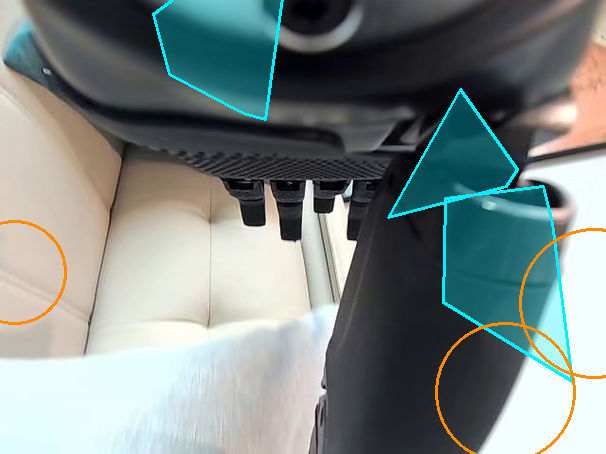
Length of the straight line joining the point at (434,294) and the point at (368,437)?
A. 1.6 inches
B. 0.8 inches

A

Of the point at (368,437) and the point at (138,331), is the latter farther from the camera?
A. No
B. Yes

B

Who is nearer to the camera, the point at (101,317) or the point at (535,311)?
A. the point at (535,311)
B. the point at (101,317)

A

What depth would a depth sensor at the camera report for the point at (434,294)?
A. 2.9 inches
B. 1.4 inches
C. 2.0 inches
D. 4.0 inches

C

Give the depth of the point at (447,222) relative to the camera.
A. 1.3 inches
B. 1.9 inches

B

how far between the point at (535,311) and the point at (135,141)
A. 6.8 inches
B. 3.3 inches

B

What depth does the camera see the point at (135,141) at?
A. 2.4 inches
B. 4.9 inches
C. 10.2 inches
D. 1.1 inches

A

